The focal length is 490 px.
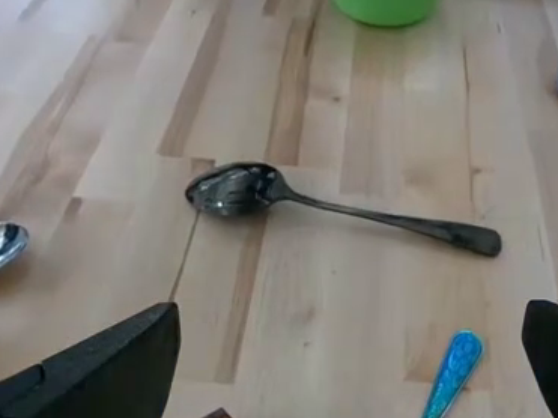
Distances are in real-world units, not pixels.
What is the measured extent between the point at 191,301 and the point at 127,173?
114mm

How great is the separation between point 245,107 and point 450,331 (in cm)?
22.4

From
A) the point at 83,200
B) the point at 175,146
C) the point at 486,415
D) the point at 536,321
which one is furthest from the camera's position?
the point at 175,146

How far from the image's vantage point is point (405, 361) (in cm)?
25.1

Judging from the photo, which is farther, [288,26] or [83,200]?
[288,26]

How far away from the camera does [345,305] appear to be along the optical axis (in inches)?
10.73

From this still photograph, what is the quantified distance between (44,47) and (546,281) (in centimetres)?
43.4

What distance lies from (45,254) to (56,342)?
6.1 centimetres

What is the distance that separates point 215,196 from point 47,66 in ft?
0.70

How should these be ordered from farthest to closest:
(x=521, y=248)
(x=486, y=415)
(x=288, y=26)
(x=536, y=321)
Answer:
(x=288, y=26) > (x=521, y=248) > (x=486, y=415) > (x=536, y=321)

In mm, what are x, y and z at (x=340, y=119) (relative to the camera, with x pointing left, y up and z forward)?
(-47, 67, 370)

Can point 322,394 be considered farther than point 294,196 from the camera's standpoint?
No

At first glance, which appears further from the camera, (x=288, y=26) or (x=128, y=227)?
(x=288, y=26)

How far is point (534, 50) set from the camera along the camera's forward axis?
0.42 meters

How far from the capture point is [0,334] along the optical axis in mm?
270

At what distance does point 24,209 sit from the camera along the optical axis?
1.069ft

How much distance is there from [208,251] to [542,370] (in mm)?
226

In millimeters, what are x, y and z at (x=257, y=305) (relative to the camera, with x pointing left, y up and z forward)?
(12, -55, 275)

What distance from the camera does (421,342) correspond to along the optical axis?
257 millimetres

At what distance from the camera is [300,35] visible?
17.25 inches

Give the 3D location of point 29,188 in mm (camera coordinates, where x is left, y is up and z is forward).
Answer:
(167, 13, 337)

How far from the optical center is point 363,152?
348 mm

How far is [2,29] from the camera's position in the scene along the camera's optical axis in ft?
1.50
